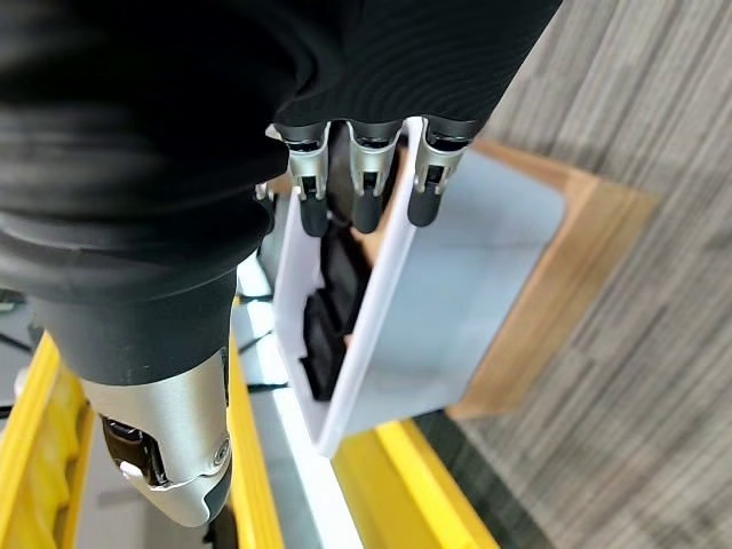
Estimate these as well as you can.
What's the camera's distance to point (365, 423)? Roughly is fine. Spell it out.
Fifty-eight centimetres.
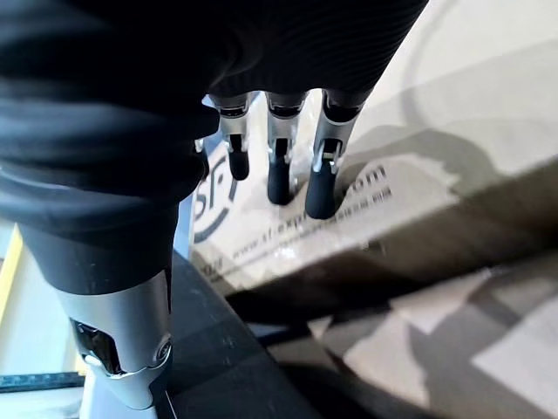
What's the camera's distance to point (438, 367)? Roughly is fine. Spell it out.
Eleven centimetres.
